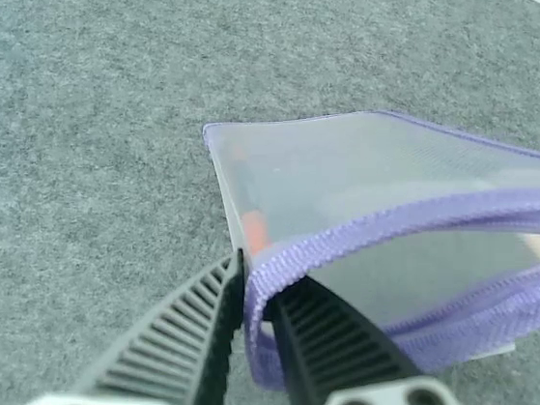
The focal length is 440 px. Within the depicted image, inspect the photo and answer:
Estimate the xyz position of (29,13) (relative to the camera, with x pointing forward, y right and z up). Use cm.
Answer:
(32.8, -18.0, 14.2)

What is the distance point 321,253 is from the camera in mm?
105

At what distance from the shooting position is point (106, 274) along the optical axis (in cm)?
25.3

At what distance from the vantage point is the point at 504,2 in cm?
41.1

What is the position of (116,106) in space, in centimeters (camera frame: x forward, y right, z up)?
(30.3, -10.6, 6.6)

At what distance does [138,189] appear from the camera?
27.9 cm

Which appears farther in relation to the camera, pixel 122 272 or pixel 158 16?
pixel 158 16

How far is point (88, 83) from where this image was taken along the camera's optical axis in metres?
0.308

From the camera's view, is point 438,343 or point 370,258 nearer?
point 438,343

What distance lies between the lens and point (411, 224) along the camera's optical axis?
0.337 ft

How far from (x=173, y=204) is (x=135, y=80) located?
0.102m

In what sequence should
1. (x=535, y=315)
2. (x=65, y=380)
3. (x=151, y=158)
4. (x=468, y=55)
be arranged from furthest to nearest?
(x=468, y=55), (x=151, y=158), (x=65, y=380), (x=535, y=315)

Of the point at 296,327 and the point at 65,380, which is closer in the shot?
the point at 296,327

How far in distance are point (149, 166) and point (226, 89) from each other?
0.277 feet

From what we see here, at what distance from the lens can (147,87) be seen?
1.029 ft

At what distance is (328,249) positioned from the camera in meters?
0.104

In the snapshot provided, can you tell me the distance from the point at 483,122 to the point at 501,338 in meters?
0.242

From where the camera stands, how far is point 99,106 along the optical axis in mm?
301

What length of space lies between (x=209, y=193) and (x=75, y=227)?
81mm

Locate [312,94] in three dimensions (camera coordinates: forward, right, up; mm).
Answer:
(332, 33, 83)

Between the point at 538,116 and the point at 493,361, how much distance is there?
0.685ft

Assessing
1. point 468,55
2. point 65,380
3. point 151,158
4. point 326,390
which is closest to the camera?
point 326,390

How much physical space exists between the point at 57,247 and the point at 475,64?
1.153 ft
